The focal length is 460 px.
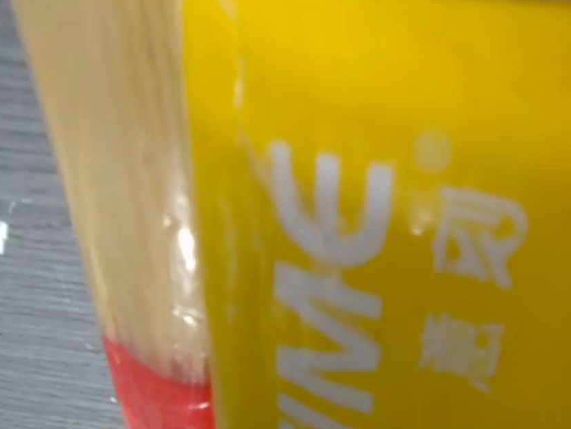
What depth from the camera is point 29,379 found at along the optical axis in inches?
6.72

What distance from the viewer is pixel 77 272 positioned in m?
0.145

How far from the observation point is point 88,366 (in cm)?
15.9

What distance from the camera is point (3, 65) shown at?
12.6cm

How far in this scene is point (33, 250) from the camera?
0.481 ft

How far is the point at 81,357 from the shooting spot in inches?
6.24

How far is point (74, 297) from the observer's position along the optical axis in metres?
0.149
